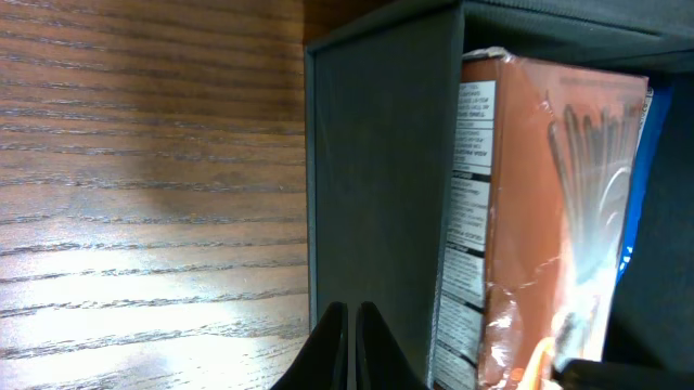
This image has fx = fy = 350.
> how about pixel x=438, y=17, is it farther than 6 in from the camera
Answer yes or no.
No
> ok so pixel x=429, y=155 and pixel x=34, y=193, which one is further away from the camera in this shot
Pixel x=34, y=193
> How far away from the viewer does pixel x=386, y=359 sit?
2.5 in
> Range to pixel x=305, y=141?
5.6 in
> Pixel x=295, y=274 is further than pixel x=567, y=250 by how much?
2.7 in
> How far is pixel x=295, y=274 from pixel x=386, y=359?
3.9 in
> Based on this photo, what's the distance between pixel x=438, y=17 and pixel x=567, y=250?
2.5 in
> Pixel x=429, y=155 to pixel x=305, y=141, how far?
3.0 in
